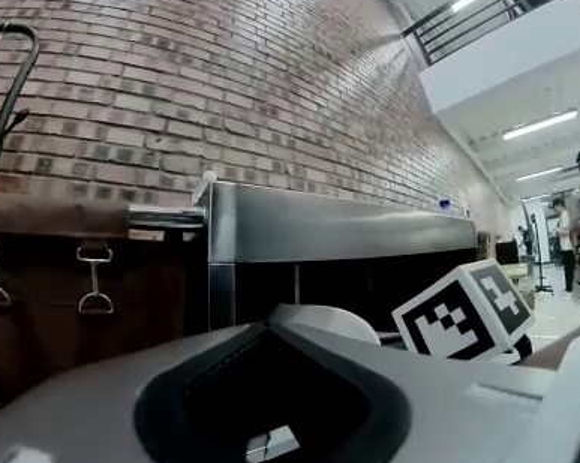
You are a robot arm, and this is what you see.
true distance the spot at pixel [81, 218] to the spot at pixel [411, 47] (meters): 4.10
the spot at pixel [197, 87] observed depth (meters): 0.67
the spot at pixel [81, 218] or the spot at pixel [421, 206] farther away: spot at pixel [421, 206]
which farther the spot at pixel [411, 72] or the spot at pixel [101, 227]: spot at pixel [411, 72]
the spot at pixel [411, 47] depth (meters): 2.55
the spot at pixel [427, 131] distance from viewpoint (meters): 2.00
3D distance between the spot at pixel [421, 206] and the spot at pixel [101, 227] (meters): 1.84
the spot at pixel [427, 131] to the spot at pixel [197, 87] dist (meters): 2.24
